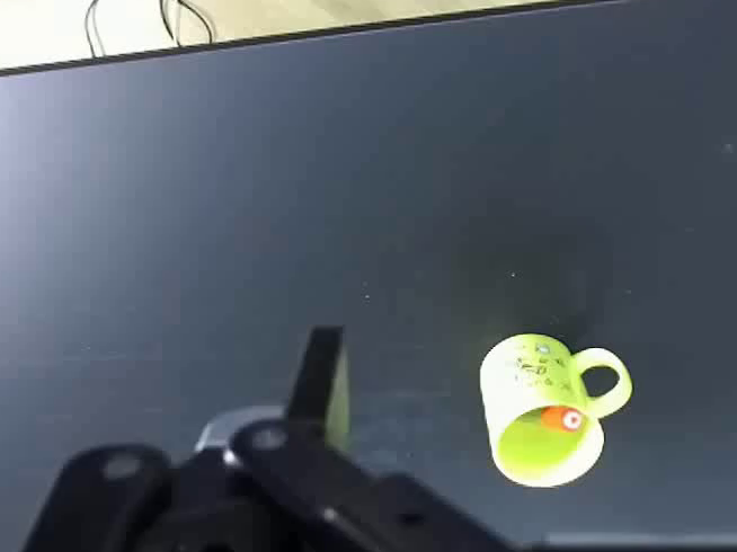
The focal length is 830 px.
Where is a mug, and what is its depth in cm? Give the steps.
Location: (523, 380)
Endpoints: (531, 486), (565, 345)
Apparent span = sqrt((565 - 531)^2 + (486 - 345)^2) = 145 px
Actual span ≈ 11.9 cm
Depth = focal length * actual span / apparent span = 830 * 11.9 / 145 = 68.1 cm
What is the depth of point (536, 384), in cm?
64.2
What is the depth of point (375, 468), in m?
0.774
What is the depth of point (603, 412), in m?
0.645
